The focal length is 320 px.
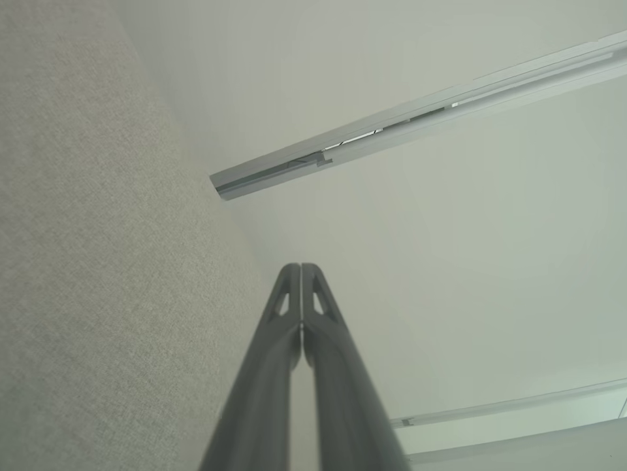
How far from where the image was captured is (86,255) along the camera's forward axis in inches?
6.96

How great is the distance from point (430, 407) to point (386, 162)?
823mm

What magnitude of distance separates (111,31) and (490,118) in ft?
1.80

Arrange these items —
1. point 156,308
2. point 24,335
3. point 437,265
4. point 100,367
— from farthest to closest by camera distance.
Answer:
point 437,265
point 156,308
point 100,367
point 24,335

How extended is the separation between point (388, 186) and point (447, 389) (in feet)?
2.26

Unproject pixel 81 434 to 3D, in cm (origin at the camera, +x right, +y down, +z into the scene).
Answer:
(-11.2, 9.6, 14.9)

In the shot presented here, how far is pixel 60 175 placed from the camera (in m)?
0.17

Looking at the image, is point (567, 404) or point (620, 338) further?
point (567, 404)

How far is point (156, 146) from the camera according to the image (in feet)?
0.91

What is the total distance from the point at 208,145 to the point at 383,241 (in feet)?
1.34

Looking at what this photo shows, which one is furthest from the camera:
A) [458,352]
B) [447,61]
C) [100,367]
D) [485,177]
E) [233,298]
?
[458,352]

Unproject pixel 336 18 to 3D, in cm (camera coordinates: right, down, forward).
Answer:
(3.4, -33.6, 48.8)

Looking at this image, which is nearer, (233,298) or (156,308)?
(156,308)

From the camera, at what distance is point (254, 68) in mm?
532

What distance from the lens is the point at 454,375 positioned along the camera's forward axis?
3.057 feet

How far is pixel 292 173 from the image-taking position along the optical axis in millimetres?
631

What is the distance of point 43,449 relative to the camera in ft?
0.43

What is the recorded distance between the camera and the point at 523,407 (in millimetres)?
983

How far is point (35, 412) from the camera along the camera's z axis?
0.13m

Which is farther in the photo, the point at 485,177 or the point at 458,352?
the point at 458,352

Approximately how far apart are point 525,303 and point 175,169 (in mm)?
802

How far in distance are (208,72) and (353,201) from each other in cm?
35.7

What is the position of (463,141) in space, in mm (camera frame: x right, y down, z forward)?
(266, -167, 577)
